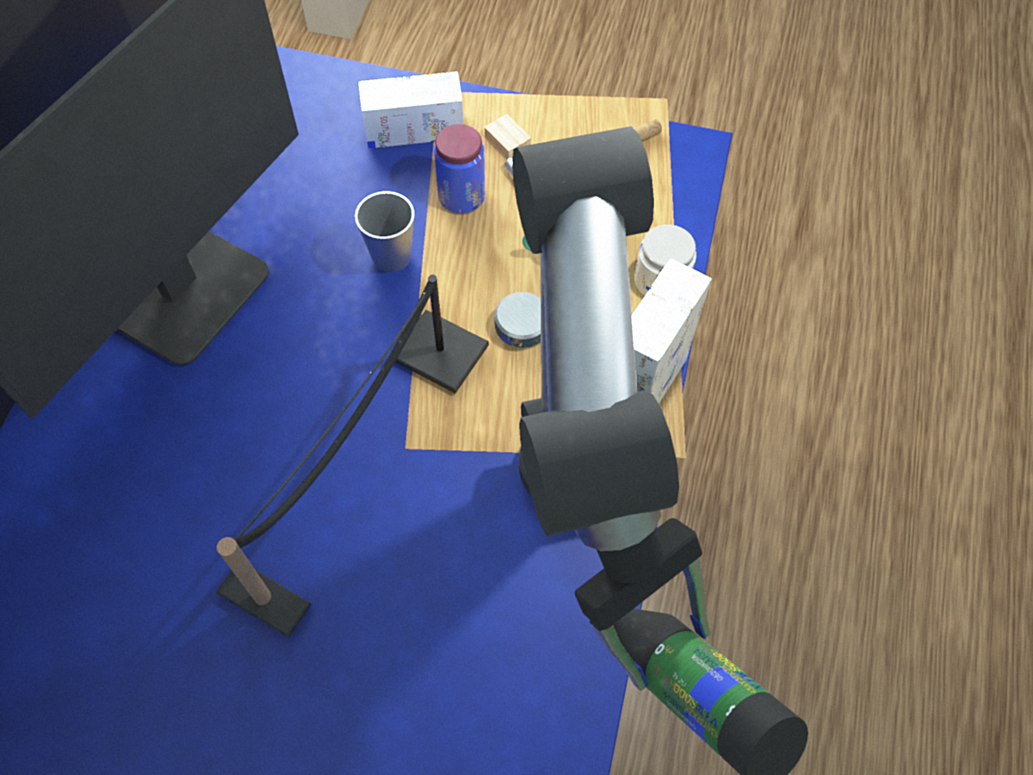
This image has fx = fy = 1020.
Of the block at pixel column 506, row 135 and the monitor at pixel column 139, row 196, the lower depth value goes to the monitor.
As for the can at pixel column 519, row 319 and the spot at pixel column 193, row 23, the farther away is the can at pixel column 519, row 319.
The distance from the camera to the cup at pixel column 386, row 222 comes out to 161 centimetres.
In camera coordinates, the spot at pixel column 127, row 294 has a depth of 145 centimetres.
